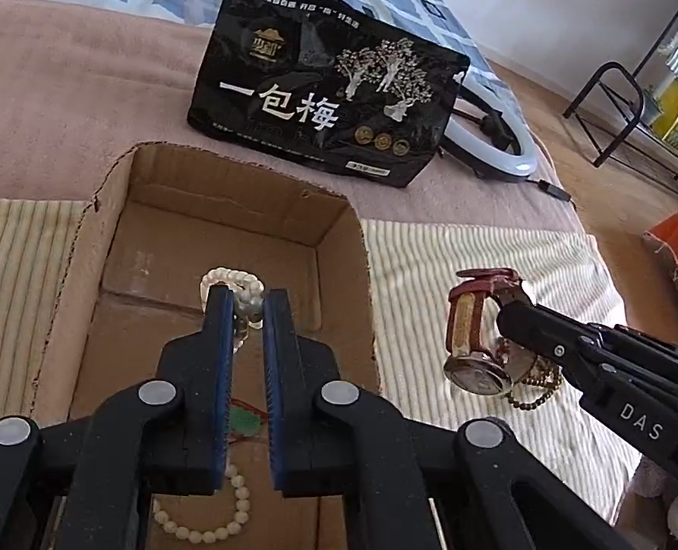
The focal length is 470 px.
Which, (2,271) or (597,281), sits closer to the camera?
(2,271)

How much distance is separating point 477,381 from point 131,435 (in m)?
0.161

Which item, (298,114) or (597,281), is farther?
(597,281)

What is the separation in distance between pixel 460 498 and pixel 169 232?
0.976ft

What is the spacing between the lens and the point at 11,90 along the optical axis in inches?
12.31

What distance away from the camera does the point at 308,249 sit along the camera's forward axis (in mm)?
373

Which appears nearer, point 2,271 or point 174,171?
point 2,271

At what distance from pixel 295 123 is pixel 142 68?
17.1 cm

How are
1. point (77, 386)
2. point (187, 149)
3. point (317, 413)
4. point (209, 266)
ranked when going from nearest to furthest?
point (317, 413)
point (77, 386)
point (187, 149)
point (209, 266)

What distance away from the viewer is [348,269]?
1.073ft

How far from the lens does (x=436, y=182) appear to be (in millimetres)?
526

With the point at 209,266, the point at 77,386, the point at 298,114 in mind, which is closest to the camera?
the point at 77,386

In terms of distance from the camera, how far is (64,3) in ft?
1.292

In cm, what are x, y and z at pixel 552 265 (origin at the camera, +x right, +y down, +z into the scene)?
(26.5, 0.0, 53.8)

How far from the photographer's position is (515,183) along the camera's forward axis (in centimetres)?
61.5

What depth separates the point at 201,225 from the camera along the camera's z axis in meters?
0.338

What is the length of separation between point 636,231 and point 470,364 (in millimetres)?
1893

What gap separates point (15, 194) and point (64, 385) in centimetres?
15.7

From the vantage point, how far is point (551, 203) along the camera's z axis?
2.098ft

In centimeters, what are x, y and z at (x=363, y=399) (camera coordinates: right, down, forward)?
(0.5, 2.2, 8.1)

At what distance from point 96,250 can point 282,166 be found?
0.209 metres

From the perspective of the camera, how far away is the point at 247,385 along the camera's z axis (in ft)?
0.927

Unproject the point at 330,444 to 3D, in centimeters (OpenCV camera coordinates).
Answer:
(0.0, 2.8, 7.5)
